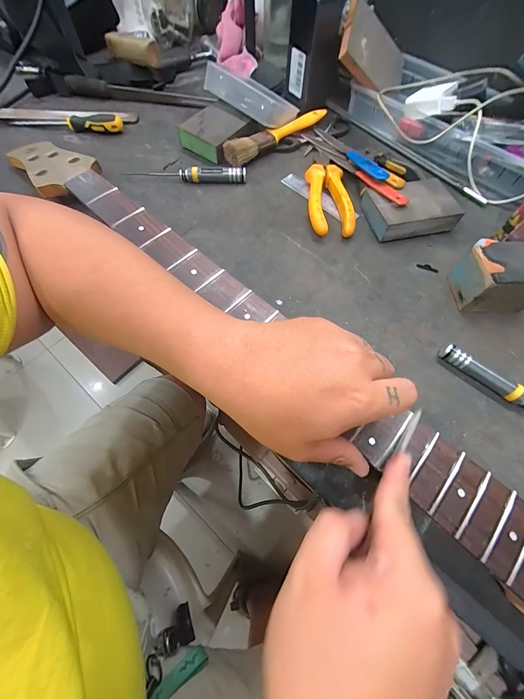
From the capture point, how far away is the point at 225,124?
398 millimetres

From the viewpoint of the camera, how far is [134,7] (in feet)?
1.79

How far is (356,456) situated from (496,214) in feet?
1.27

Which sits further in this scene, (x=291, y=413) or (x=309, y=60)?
(x=309, y=60)

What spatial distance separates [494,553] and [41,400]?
1340 millimetres

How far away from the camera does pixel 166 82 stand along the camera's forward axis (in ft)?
1.58

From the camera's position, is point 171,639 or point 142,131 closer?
point 171,639

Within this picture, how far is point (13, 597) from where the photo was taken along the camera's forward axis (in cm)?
17.2

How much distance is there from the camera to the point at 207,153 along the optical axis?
0.40m

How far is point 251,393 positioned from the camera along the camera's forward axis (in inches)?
7.29

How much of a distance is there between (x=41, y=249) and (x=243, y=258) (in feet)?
0.64

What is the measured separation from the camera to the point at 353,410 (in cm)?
18.0

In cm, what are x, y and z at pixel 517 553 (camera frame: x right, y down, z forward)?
(17.8, 14.3, 19.7)

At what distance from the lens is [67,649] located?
0.639 feet

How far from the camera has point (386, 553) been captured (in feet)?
0.49

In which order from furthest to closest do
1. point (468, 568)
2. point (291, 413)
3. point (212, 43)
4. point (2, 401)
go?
point (2, 401) → point (212, 43) → point (468, 568) → point (291, 413)

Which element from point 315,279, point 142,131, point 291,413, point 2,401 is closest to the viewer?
point 291,413

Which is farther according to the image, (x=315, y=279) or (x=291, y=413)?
(x=315, y=279)

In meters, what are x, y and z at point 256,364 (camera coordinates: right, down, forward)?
(-0.004, 0.010, 0.190)

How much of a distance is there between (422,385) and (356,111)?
0.44 meters

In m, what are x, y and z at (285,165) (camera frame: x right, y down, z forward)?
(0.034, -0.267, 0.409)

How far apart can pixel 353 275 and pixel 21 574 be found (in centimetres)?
37.7

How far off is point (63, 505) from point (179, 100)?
62.4 cm
